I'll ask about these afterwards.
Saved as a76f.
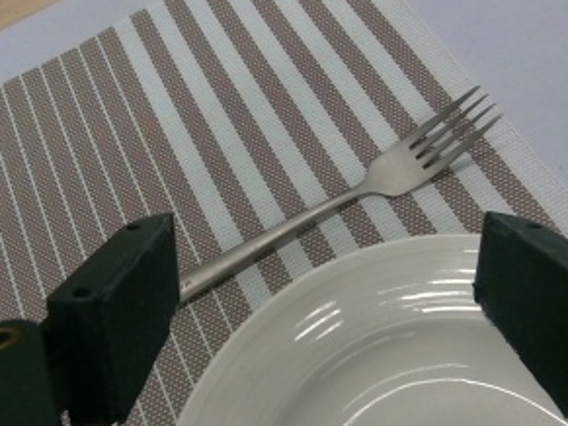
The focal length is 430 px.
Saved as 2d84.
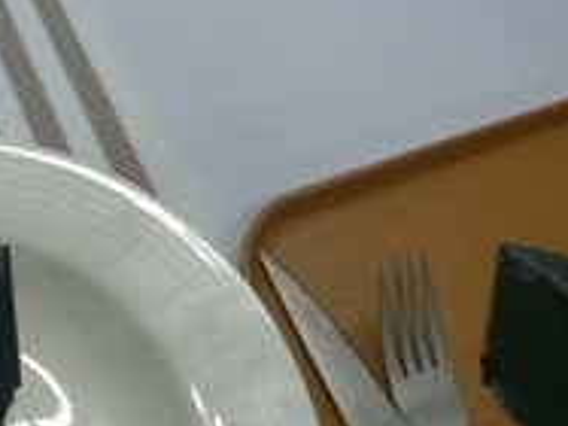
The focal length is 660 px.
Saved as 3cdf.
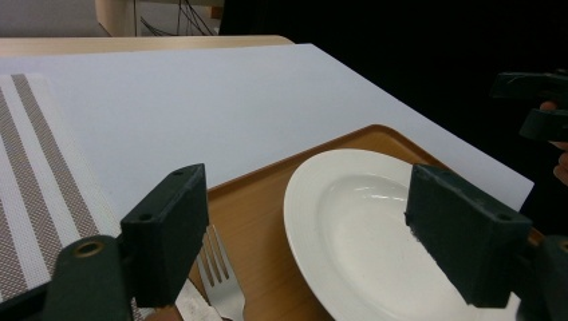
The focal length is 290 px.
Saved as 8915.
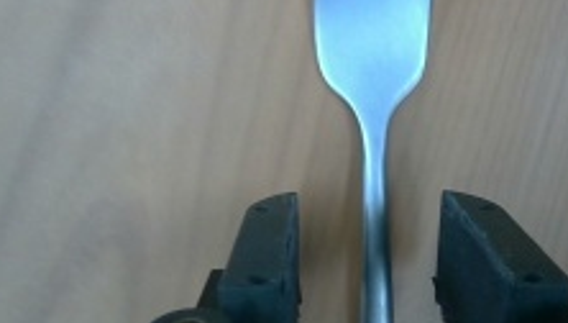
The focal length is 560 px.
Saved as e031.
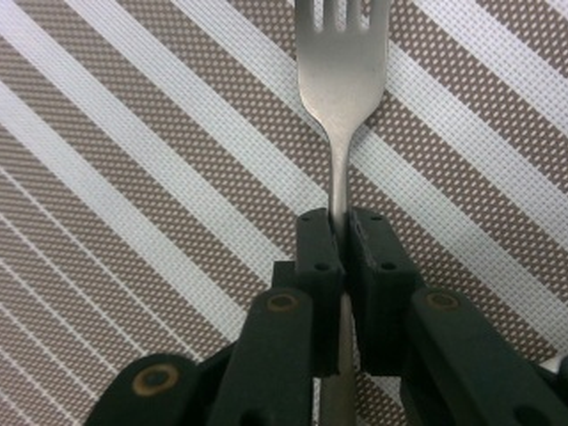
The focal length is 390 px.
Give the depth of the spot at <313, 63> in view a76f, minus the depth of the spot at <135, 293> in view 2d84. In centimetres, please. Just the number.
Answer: 4.4
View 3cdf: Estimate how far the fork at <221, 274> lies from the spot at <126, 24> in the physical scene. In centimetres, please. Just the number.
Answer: 184.0
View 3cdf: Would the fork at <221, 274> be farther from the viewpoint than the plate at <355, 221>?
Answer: no
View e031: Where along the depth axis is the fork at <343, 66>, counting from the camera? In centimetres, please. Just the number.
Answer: 9.6
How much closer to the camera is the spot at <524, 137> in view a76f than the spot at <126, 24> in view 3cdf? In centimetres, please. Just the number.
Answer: 141.4
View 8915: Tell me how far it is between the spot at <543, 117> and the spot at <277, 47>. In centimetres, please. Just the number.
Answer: 5.9
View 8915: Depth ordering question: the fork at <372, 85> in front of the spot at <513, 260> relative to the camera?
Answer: no
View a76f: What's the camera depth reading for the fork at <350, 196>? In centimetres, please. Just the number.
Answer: 20.2
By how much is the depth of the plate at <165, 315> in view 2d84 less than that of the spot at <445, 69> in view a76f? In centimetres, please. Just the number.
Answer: 3.3
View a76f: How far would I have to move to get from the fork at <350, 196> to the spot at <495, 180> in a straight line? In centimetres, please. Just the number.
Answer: 6.9
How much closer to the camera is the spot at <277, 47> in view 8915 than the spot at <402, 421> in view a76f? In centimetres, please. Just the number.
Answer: 4.7
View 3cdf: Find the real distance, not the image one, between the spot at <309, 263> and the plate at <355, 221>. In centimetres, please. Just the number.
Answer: 9.3
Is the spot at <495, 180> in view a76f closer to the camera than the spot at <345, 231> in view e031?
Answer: no
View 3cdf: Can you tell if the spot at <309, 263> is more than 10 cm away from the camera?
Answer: yes
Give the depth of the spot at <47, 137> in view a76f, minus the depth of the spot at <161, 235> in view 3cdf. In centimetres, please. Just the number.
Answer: 17.8
